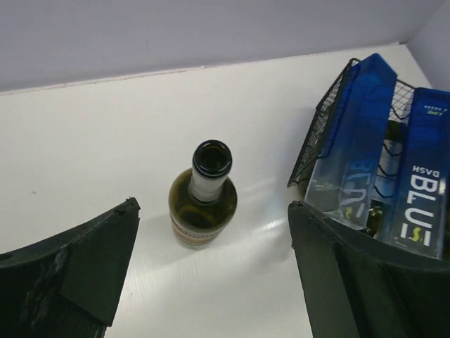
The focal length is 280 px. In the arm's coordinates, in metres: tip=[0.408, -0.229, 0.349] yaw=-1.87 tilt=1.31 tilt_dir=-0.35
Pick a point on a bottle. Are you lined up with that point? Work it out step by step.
Bottle: pixel (202, 195)
Where the gripper would land if lowered straight down: (189, 268)
Gap right in the image: about -0.001 m
Gap up in the image: about 0.037 m
Image right, in the arm's axes = (cos(yaw), sin(yaw)) = (cos(-1.87), sin(-1.87)) = (-0.295, -0.956)
Image up, in the arm's axes = (-sin(yaw), cos(yaw)) = (0.956, -0.295)
Move = gap right * image right + gap up * image up = -0.001 * (-0.295, -0.956) + 0.037 * (0.956, -0.295) = (0.036, -0.010) m
Goal = tip + move = (0.408, -0.229) + (0.036, -0.010) = (0.444, -0.239) m
Distance to move = sqrt(0.036^2 + (-0.010)^2) = 0.037 m
Lined up (within 0.02 m)? 0.037 >= 0.02, so no
